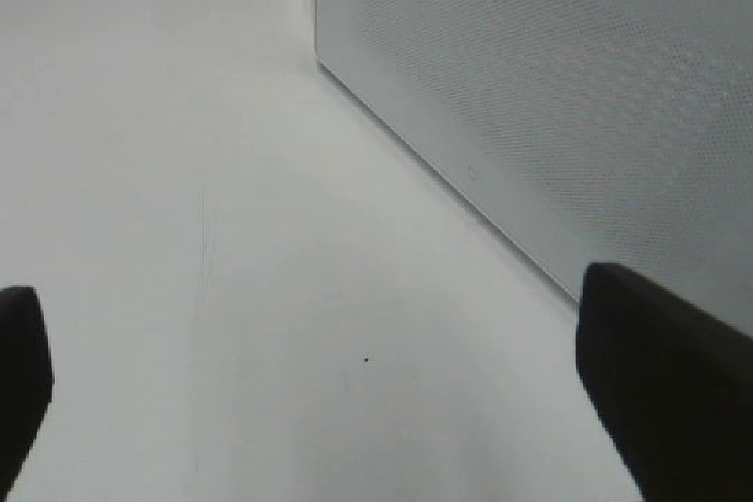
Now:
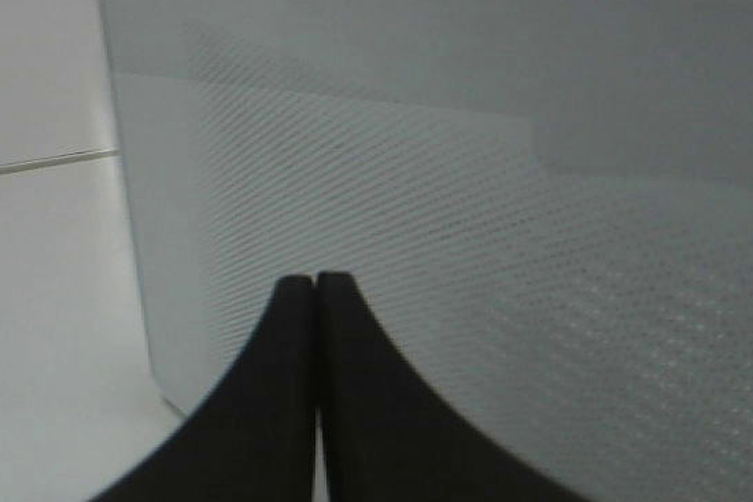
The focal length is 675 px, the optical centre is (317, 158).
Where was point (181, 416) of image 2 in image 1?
[332, 78]
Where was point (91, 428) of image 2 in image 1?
[275, 78]
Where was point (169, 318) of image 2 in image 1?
[328, 13]
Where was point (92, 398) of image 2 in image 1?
[276, 64]
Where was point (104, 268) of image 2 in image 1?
out of view
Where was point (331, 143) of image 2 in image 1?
out of view
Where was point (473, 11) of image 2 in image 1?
out of view
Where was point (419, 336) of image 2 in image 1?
[455, 5]
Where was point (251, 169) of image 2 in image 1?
out of view
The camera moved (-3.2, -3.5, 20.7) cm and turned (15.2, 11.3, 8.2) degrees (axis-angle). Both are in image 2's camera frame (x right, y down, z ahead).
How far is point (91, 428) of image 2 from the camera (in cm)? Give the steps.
Match in image 1: (275, 78)
Lens distortion: small
With the camera's turn undone = (275, 78) rotated by (-15.2, -11.3, -8.2) degrees = (139, 276)
Parallax in y = 276 − 428 = -152 px
Pixels from centre = 276 − 158 = 118 px
Depth = (focal length × move down − pixels from centre × move ahead) / parallax = (675 × (-3.5) − 118 × 20.7) / (-152) = (-2362.5 − 2442.6) / (-152) = -4805.1 / (-152) = 31.6 cm
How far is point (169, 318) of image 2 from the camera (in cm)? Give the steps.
Match in image 1: (328, 13)
Lens distortion: small
With the camera's turn undone = (328, 13) rotated by (-15.2, -11.3, -8.2) degrees = (186, 203)
Parallax in y = 203 − 318 = -115 px
Pixels from centre = 203 − 158 = 45 px
Depth = (focal length × move down − pixels from centre × move ahead) / parallax = (675 × (-3.5) − 45 × 20.7) / (-115) = (-2362.5 − 931.5) / (-115) = -3294 / (-115) = 28.6 cm
